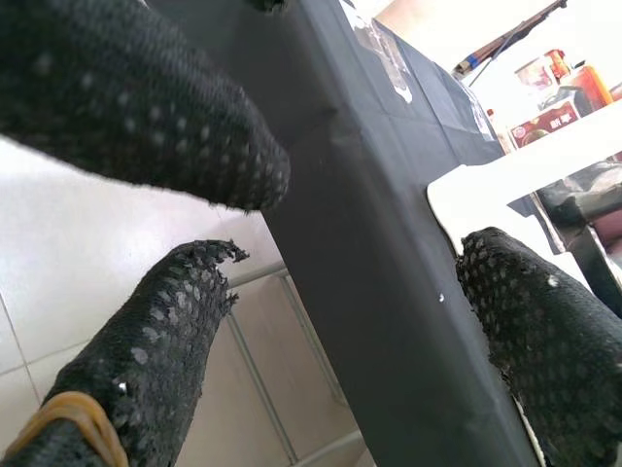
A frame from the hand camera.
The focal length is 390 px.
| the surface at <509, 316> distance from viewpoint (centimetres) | 7.5 |
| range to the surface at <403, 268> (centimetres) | 28.2 |
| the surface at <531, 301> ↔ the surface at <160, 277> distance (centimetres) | 6.8 |
